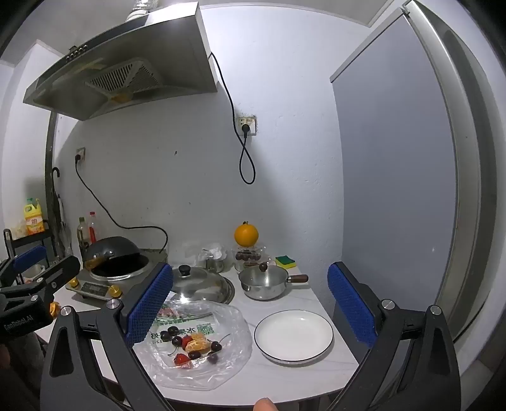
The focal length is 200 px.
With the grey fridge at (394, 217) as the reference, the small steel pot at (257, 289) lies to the left in the picture.
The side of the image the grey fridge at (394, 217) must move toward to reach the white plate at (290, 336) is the left.
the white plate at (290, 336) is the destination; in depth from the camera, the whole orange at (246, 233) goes closer
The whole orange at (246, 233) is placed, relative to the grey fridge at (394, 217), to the left in this shot.
